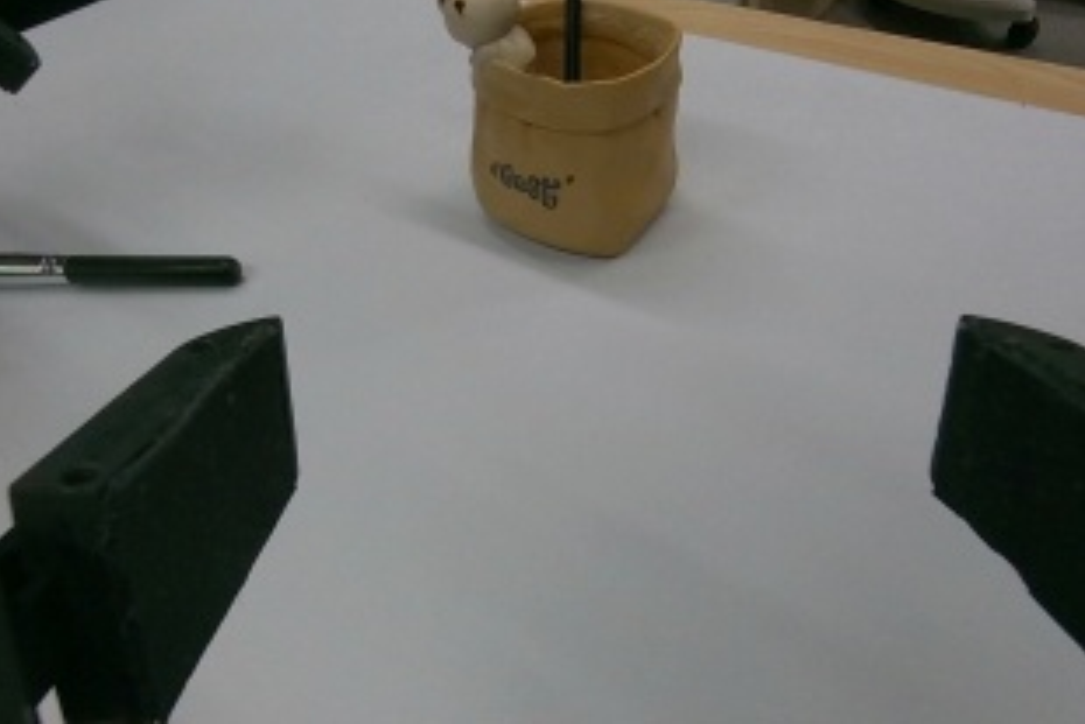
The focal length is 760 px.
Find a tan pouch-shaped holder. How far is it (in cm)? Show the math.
Location: (575, 138)
Opposite edges: (474, 127), (673, 127)
Span in the image = 673 - 474 = 199 px
True span ~ 7.6 cm
Distance = focal length * true span / span in the image = 760 * 7.6 / 199 = 29.0 cm
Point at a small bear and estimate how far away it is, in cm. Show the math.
Location: (477, 1)
Opposite edges: (446, 26), (515, 11)
Span in the image = sqrt((515 - 446)**2 + (26 - 11)**2) = 71 px
True span ~ 2.4 cm
Distance = focal length * true span / span in the image = 760 * 2.4 / 71 = 25.7 cm
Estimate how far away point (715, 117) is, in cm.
37.7
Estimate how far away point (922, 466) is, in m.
0.224
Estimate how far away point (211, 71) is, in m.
0.462
